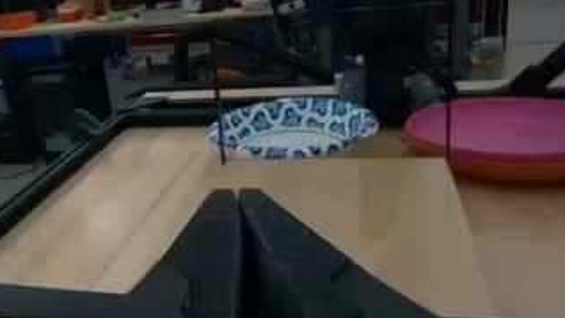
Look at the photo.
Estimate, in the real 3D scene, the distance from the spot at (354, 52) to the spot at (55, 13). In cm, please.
Best guess: 313.6cm.
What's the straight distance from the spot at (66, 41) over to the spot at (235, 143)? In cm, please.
Somewhere around 309.8cm.
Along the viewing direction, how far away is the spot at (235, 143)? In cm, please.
It's about 50.1cm away.
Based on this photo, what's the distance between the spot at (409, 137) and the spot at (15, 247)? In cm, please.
It's about 41.1cm.
